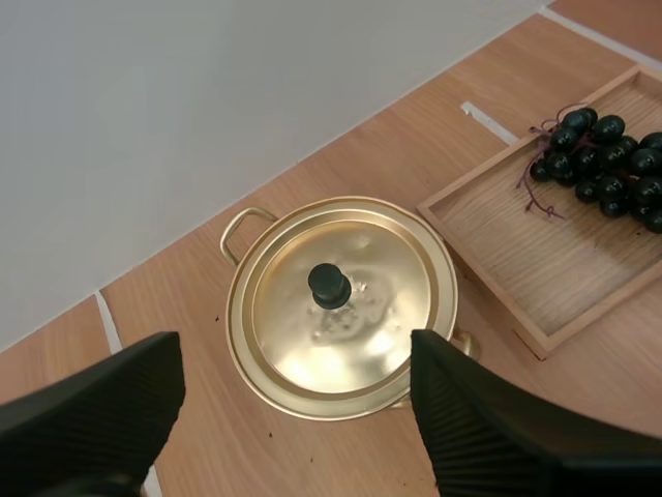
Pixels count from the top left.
**Question:** If you measured from the camera, would point x=511, y=118 or point x=39, y=67 be closer?
**Answer:** I'd say point x=39, y=67.

**Question:** If you stretched a string from point x=470, y=259 straight to point x=46, y=71, how long would it be?
**Answer:** It's about 34.2cm.

**Question:** Is point x=422, y=410 at a shallower depth than point x=470, y=259? Return a boolean.
**Answer:** true

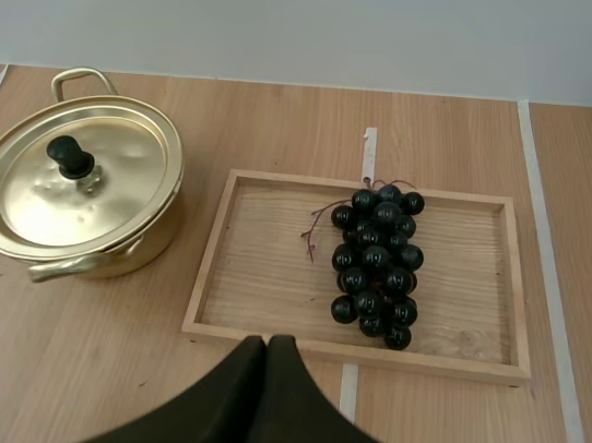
**Question:** If you measured from the camera, would point x=9, y=431 or point x=340, y=32 be closer?
**Answer:** I'd say point x=9, y=431.

**Question:** If you stretched a string from point x=340, y=32 straight to point x=511, y=192, how long would it be?
**Answer:** It's about 23.3cm.

**Question:** Is point x=347, y=404 at a shallower depth than point x=511, y=192? Return a boolean.
**Answer:** true

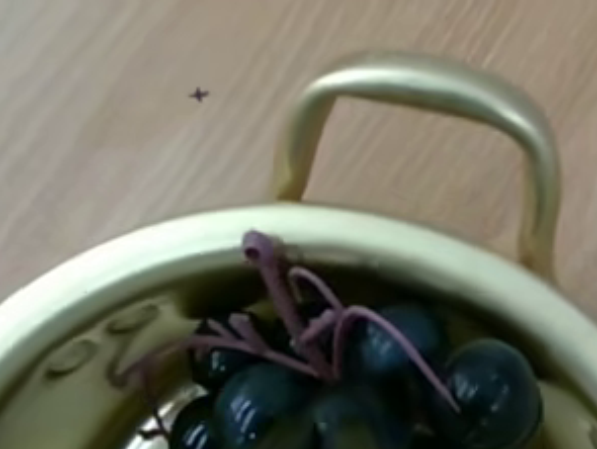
**Question:** If you measured from the camera, would point x=179, y=387 or point x=365, y=346 be closer?
**Answer:** I'd say point x=365, y=346.

**Question:** If you stretched a string from point x=179, y=387 straight to point x=243, y=294, how long would it be?
**Answer:** It's about 4.8cm.

**Question:** Is point x=31, y=443 at a shallower depth than point x=330, y=63? Return a boolean.
**Answer:** true

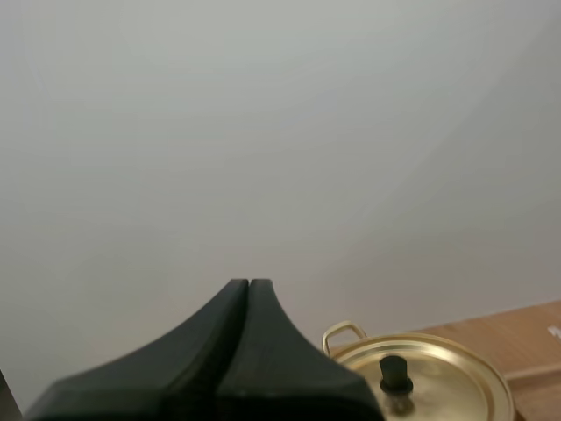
**Question:** If you stretched a string from point x=117, y=345 straight to point x=341, y=251, how long would it be?
**Answer:** It's about 36.6cm.

